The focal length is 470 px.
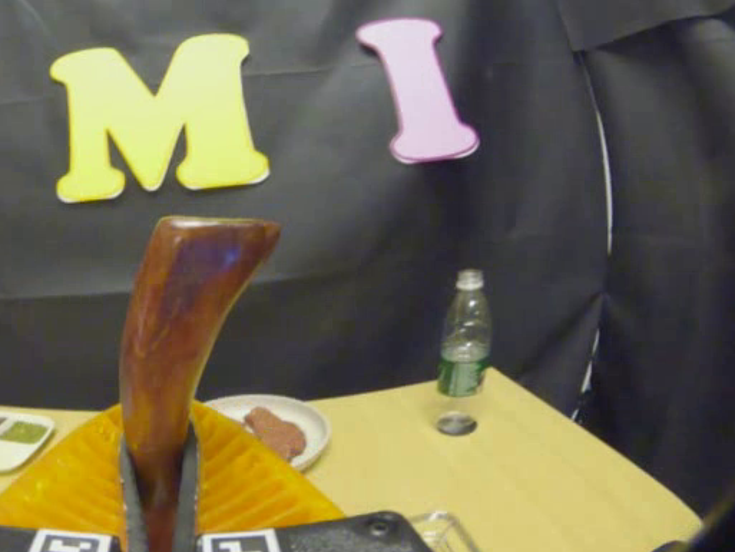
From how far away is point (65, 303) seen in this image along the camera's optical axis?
62.1 centimetres

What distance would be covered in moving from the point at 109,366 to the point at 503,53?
3.353ft

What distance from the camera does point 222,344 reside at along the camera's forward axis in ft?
2.38

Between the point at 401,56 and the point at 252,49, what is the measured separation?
0.904ft

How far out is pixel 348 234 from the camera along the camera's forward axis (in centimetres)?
78.0

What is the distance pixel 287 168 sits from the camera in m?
0.73

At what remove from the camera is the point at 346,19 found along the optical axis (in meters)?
0.74

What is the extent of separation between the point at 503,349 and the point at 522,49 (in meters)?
0.70

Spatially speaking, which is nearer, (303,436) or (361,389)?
(303,436)

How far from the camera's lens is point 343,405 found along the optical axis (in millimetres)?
650

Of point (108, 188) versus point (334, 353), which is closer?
point (108, 188)

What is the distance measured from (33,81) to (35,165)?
0.572 ft

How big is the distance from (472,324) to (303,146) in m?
0.42

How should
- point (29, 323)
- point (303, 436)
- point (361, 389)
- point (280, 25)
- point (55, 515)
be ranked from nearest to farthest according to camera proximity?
point (55, 515) < point (303, 436) < point (29, 323) < point (280, 25) < point (361, 389)

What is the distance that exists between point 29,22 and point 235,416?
32.09 inches

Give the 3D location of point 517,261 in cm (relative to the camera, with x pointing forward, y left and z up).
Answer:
(93.8, -32.4, 2.3)

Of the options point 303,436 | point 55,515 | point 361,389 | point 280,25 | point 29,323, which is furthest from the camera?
point 361,389

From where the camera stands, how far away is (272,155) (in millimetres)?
723

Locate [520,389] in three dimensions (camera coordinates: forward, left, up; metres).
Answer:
(0.672, -0.254, -0.192)

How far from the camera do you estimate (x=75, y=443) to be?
0.10 metres

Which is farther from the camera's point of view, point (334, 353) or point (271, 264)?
point (334, 353)

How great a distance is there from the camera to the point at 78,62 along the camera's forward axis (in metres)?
0.58

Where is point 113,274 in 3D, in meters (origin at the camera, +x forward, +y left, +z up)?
(0.649, 0.395, -0.003)
